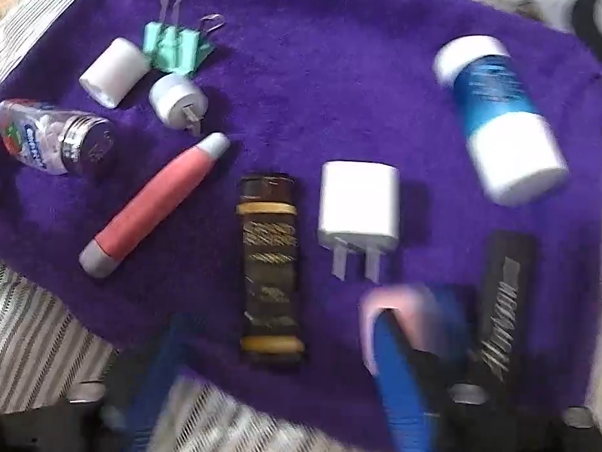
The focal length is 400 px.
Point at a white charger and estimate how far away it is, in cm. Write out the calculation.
Pixel: (360, 193)
Opposite edges: (319, 219), (398, 223)
Apparent size = √((398 - 319)² + (223 - 219)²) = 79 px
True size ≈ 2.9 cm
Distance = focal length · true size / apparent size = 400 · 2.9 / 79 = 14.7 cm
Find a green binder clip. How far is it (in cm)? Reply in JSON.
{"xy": [173, 48], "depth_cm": 21.3}
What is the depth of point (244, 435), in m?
0.144
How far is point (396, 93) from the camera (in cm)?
19.2
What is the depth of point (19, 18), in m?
0.311
